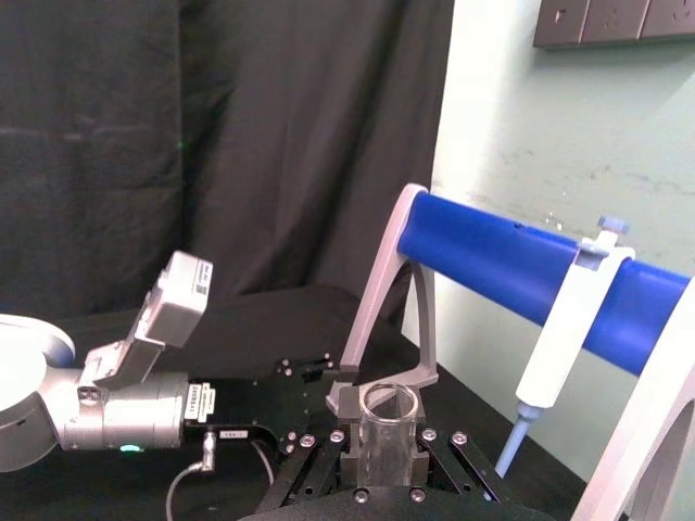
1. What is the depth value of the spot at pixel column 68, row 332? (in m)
0.620m
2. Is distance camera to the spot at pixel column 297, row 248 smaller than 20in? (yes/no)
No
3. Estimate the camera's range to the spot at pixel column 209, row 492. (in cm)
40.1cm
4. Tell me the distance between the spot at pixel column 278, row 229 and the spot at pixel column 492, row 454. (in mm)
505mm
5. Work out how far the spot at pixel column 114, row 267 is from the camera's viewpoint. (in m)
0.699m
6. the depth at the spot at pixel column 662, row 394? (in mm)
254mm
